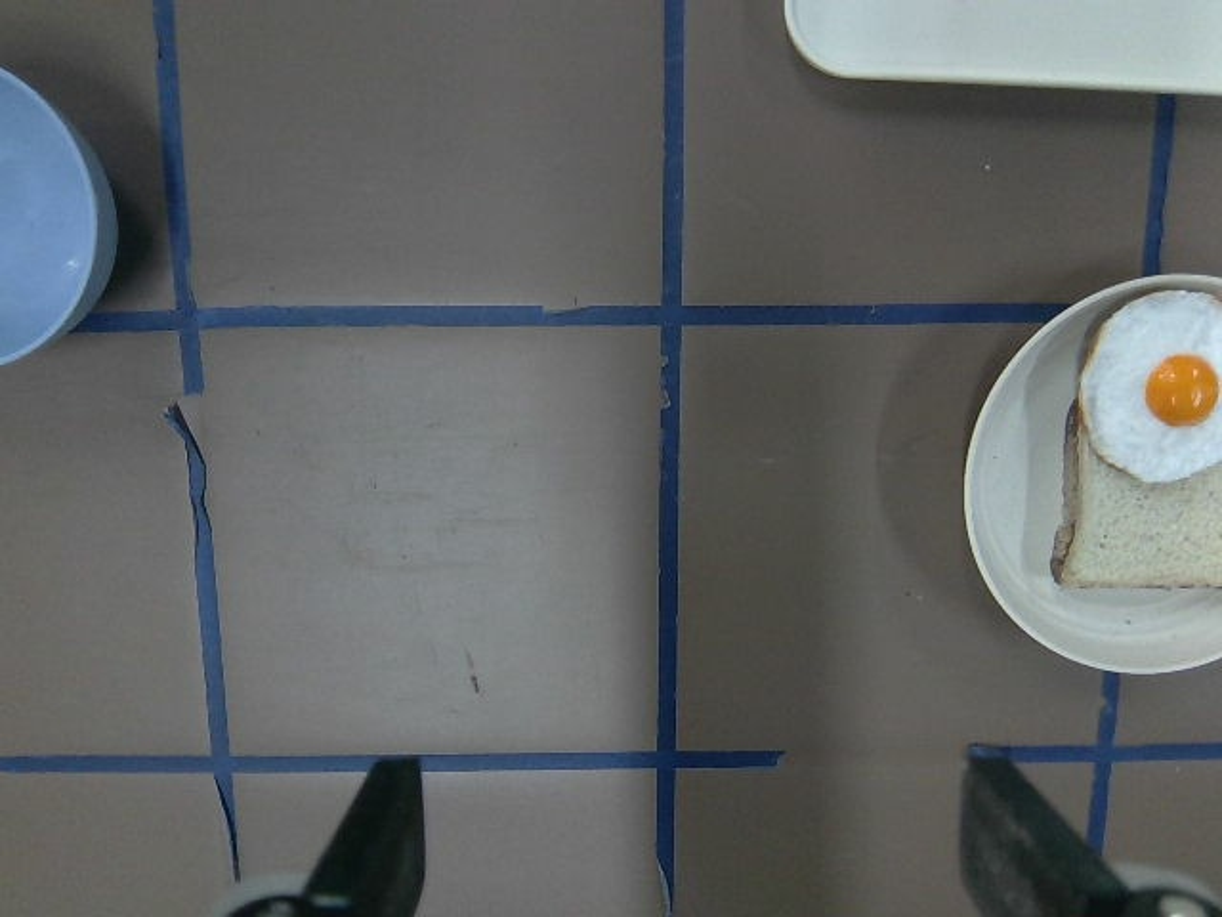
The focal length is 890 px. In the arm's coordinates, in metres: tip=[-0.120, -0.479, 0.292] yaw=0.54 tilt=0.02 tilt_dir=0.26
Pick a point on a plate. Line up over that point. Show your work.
Plate: pixel (1003, 497)
Spot straight below the gripper: (631, 504)
Offset right in the picture: about 0.190 m
Offset up in the picture: about 0.000 m
Picture right, in the arm's axes = (cos(yaw), sin(yaw)) = (cos(0.54), sin(0.54)) = (0.858, 0.514)
Picture up, in the arm's axes = (-sin(yaw), cos(yaw)) = (-0.514, 0.858)
Move = offset right * picture right + offset up * picture up = 0.190 * (0.858, 0.514) + 0.000 * (-0.514, 0.858) = (0.163, 0.098) m
Target = tip + move = (-0.120, -0.479) + (0.163, 0.098) = (0.043, -0.381) m
Distance to move = sqrt(0.163^2 + 0.098^2) = 0.190 m
Lined up to begin with (within 0.02 m)? 0.190 >= 0.02, so no
